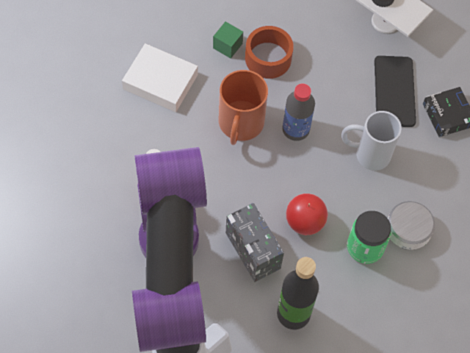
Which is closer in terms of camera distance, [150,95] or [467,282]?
[467,282]

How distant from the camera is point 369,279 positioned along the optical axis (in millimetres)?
1835

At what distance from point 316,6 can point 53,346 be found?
86.8 centimetres

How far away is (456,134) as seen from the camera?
197.2 centimetres

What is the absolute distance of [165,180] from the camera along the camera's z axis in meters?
1.36

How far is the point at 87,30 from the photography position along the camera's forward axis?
205.0 centimetres

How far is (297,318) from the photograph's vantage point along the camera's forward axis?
173.0 cm

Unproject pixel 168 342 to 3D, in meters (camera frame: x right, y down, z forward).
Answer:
(-0.087, 0.217, 1.335)

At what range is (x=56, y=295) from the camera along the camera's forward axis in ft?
5.91

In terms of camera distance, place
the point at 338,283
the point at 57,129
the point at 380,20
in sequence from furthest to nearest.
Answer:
the point at 380,20 > the point at 57,129 > the point at 338,283

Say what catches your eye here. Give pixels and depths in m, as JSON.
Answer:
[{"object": "bottle", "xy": [298, 113], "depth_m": 1.864}, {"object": "jar", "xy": [369, 237], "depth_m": 1.768}]

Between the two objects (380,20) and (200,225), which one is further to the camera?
(380,20)

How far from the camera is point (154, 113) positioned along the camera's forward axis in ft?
6.46

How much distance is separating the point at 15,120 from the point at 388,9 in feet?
2.48

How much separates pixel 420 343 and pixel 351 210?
276 millimetres

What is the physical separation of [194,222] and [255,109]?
0.28 metres

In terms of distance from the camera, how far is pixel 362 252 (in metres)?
1.80

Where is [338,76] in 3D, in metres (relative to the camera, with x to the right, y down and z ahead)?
(0.206, -0.199, 2.022)
